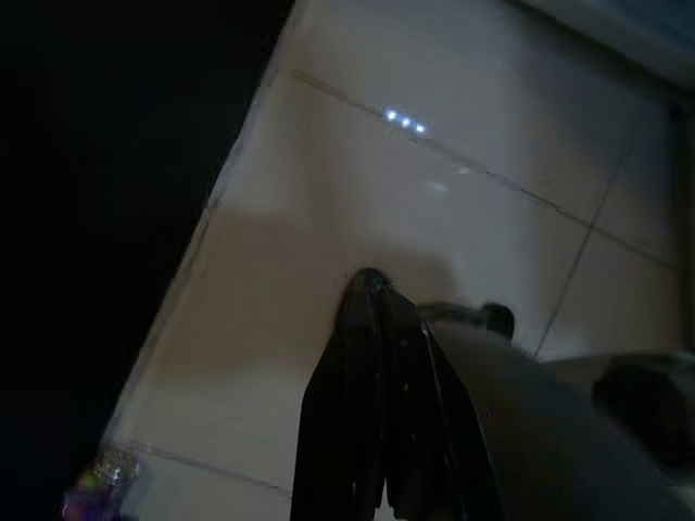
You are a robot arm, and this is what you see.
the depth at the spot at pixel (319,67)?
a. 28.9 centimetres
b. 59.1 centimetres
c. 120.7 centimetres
b
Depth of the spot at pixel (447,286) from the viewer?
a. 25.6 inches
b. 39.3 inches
a
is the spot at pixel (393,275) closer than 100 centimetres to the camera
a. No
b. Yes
b
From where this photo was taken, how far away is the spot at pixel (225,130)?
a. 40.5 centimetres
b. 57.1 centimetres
b
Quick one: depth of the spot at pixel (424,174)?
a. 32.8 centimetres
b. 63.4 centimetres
b
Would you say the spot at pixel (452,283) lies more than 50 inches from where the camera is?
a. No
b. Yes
a
